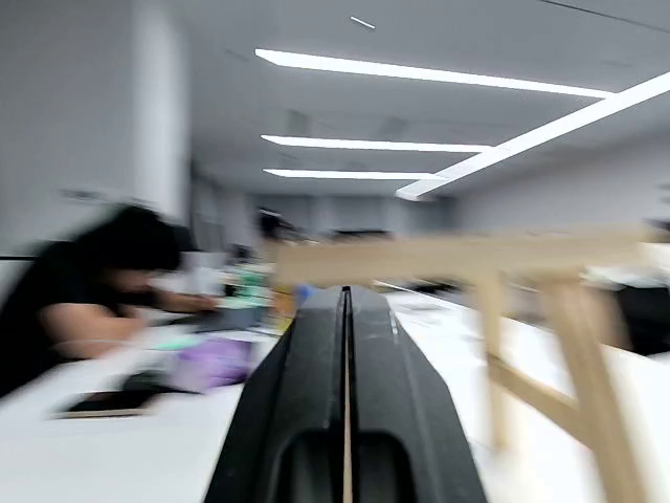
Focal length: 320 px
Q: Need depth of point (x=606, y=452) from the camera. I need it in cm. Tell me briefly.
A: The depth of point (x=606, y=452) is 18.4 cm.
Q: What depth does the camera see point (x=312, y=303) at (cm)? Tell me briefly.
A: Relative to the camera, point (x=312, y=303) sits at a depth of 8.3 cm.
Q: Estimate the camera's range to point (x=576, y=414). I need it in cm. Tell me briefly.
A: The z-distance from the camera to point (x=576, y=414) is 20.1 cm.
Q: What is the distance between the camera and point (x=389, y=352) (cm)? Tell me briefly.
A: The z-distance from the camera to point (x=389, y=352) is 6.5 cm.
